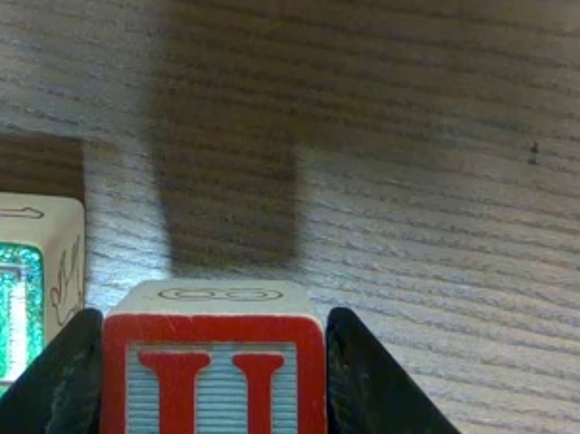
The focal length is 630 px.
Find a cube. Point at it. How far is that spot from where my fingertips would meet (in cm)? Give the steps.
Where the fingertips would meet: at (196, 348), depth ≈ 9.5 cm
Cube: at (212, 406), depth ≈ 7.8 cm
Ahead = object depth - fingertip depth = 7.8 - 9.5 = -1.7 cm
Right of the fingertips ≈ 0.2 cm
Down from the fingertips ≈ 0.1 cm
Straight-line distance = sqrt(ahead^2 + right^2 + down^2) = sqrt((-1.7)^2 + 0.2^2 + 0.1^2) = 1.7 cm
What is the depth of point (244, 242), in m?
0.134
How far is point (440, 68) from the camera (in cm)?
12.7
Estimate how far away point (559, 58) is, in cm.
12.6
